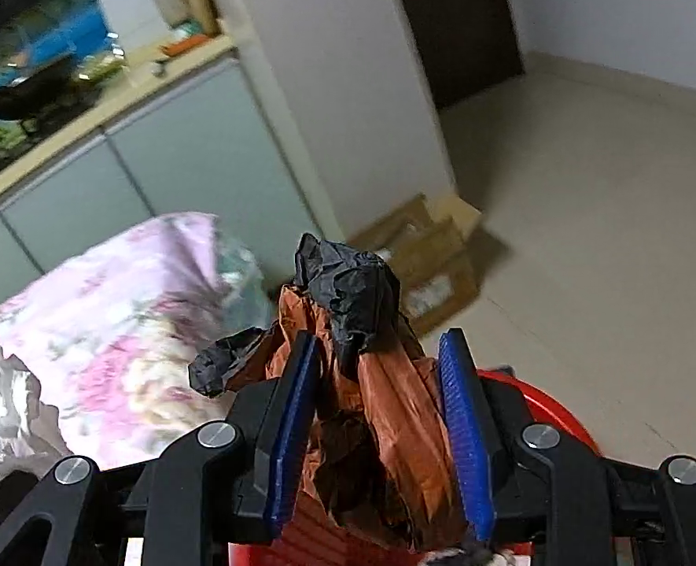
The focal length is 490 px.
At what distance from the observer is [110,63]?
1364 mm

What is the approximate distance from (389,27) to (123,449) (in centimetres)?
93.4

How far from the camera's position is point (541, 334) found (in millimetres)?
1051

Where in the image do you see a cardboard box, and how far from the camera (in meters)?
(423, 253), 1.066 meters

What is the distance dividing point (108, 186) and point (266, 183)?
42.9 centimetres

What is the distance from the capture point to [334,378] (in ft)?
0.37

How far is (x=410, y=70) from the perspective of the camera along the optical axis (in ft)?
3.25

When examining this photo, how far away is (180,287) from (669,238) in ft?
3.89

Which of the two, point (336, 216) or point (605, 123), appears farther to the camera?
point (605, 123)

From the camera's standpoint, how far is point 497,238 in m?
1.34

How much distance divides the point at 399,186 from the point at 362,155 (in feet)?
0.44

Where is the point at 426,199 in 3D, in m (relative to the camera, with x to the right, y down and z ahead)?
(0.196, -0.208, 1.190)

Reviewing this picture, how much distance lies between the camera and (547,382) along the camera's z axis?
37.63 inches

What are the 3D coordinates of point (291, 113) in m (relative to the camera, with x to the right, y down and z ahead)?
(-0.119, -0.342, 0.943)

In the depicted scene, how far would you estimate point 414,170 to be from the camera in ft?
3.71

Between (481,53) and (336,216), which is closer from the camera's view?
(336,216)

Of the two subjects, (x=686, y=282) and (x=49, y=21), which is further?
(x=49, y=21)

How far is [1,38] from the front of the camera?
1.17m
